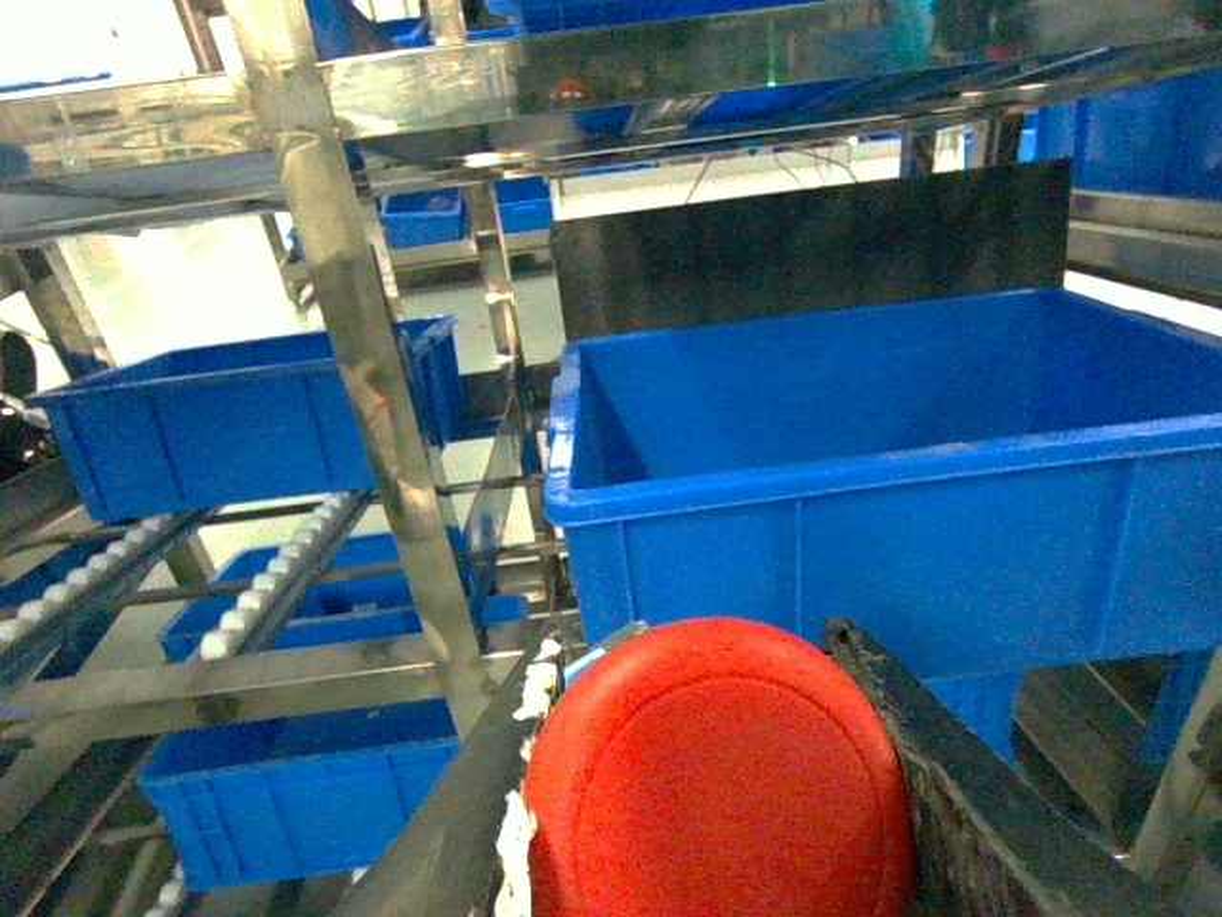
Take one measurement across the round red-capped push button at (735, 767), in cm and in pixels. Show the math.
True size ~ 3.4 cm
Endpoints: (529, 767), (898, 767)
Apparent size = 898 - 529 = 369 px
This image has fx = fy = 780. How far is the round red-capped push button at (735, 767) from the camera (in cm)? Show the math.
Depth = focal length * true size / apparent size = 780 * 3.4 / 369 = 7.2 cm
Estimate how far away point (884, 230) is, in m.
0.68
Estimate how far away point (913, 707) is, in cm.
7.5
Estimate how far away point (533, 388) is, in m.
1.18
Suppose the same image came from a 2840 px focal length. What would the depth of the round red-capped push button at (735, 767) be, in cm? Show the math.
Depth = focal length * true size / apparent size = 2840 * 3.4 / 369 = 26.2 cm
